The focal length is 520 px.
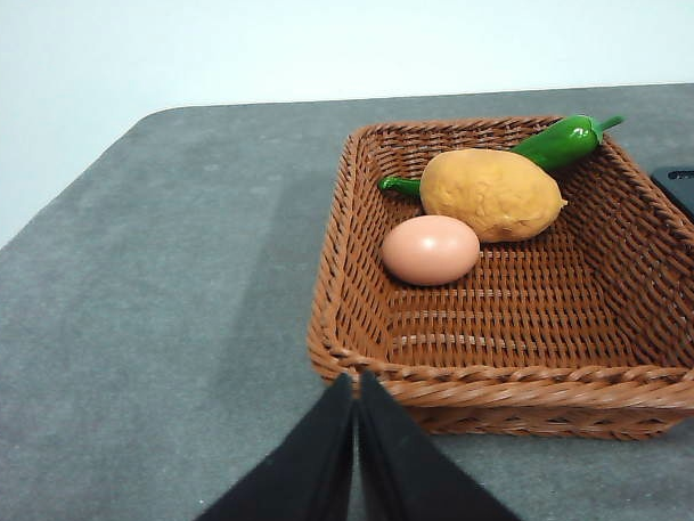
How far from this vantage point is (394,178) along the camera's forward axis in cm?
40.7

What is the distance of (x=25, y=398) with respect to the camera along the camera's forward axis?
0.283 meters

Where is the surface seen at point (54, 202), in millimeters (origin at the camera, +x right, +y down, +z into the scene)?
(-270, -54, 485)

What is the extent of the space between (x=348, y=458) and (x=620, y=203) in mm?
285

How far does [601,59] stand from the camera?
0.676 m

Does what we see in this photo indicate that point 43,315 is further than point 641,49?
No

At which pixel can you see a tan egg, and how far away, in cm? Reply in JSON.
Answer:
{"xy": [429, 250], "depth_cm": 30.2}

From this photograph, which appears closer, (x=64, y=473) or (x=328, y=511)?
(x=328, y=511)

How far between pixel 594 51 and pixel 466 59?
0.165 metres

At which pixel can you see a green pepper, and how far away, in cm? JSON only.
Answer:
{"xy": [557, 143], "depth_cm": 36.8}

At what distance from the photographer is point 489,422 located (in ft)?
0.760

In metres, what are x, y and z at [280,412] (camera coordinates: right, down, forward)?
(-0.034, 0.077, 0.264)

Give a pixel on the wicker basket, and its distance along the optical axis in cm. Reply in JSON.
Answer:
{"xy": [358, 330], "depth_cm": 25.4}

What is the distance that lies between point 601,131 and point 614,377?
0.759ft

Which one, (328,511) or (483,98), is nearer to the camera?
(328,511)

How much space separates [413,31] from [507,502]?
23.29 inches

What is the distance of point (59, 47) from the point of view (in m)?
0.677

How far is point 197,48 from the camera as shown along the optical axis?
0.675 meters

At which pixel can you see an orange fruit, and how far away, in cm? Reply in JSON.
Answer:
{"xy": [491, 194], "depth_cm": 32.4}

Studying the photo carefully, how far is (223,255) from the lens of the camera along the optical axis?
392mm

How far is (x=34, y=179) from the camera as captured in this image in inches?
30.67
